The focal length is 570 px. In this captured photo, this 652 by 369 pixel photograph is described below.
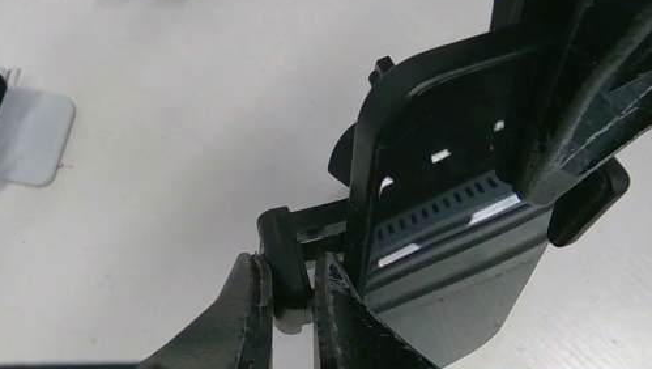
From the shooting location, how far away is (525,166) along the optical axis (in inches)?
4.92

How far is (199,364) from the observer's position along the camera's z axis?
7.6cm

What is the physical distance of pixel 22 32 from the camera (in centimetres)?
41.0

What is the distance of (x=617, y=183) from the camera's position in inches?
5.71

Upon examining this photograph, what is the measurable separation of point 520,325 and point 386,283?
0.23m

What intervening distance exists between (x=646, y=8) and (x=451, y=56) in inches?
1.19

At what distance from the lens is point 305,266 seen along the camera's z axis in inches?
5.16

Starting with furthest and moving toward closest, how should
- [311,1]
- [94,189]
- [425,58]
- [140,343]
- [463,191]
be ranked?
[311,1]
[94,189]
[140,343]
[463,191]
[425,58]

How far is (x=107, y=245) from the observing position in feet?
1.20

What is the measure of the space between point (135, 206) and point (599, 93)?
0.32 metres

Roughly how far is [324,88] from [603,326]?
0.23 m

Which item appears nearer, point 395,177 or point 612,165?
point 395,177

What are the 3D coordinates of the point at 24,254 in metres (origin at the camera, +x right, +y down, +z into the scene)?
(-0.200, 0.046, 0.365)

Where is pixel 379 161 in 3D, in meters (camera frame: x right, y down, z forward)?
(0.010, -0.004, 0.113)

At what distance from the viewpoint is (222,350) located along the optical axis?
8.4 centimetres

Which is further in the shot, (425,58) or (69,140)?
(69,140)

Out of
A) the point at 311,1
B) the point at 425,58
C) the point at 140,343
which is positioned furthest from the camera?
the point at 311,1

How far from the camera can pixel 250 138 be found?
382mm

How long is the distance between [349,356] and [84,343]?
32.0 cm

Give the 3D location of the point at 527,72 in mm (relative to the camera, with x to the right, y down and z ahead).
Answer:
(37, -21, 107)

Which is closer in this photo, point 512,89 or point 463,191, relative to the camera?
point 512,89

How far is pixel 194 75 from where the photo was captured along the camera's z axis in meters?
0.40
